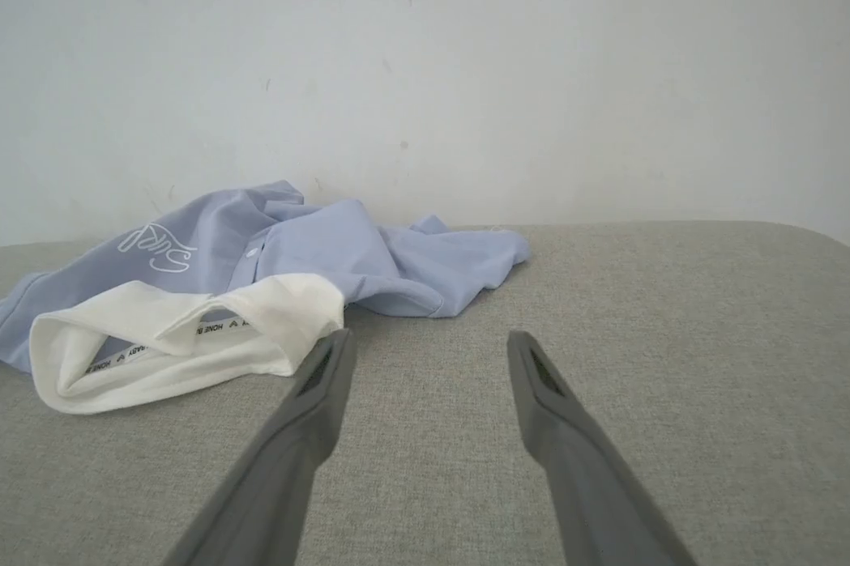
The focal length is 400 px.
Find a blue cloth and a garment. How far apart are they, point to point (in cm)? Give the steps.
Blue cloth: at (245, 236), depth: about 36.4 cm
Garment: at (187, 353), depth: about 24.5 cm
Difference across the image: about 9.1 cm
Depth difference = 36.4 - 24.5 = 11.9 cm
Straight-line distance = sqrt(difference across the image^2 + depth difference^2) = sqrt(9.1^2 + 11.9^2) = 15.0 cm
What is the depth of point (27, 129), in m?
0.537
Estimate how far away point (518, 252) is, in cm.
31.6
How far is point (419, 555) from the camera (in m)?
0.162
